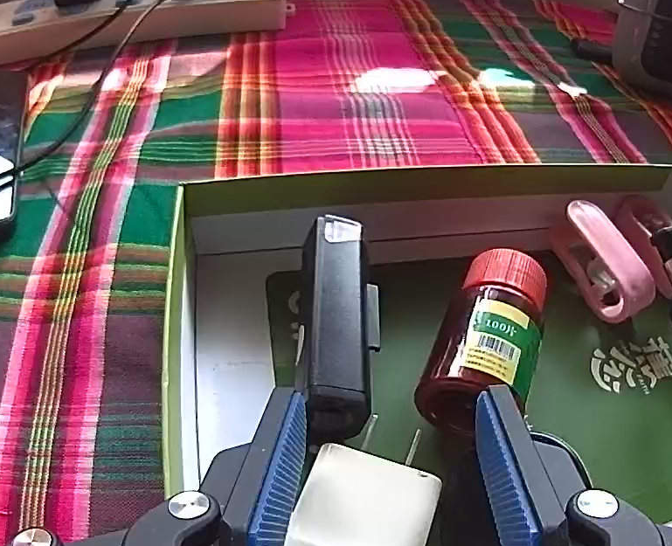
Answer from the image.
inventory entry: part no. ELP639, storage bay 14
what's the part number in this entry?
the part number is ELP639.
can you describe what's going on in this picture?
a gripper with blue ridged pads is at a white two-pin plug, over a shallow green and white box. the box also holds a black object, a bottle and some pink looped things. it all sits on a bright plaid cloth with patches of sunlight.
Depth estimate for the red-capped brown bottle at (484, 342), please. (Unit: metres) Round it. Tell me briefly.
Maybe 0.14 m.
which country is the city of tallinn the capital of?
estonia
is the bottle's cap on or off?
it's on
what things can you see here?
a small bottle, a white plug, a slim black object, some pink looped items, a shallow box, a striped cloth, a cable and the gripper's jaws.
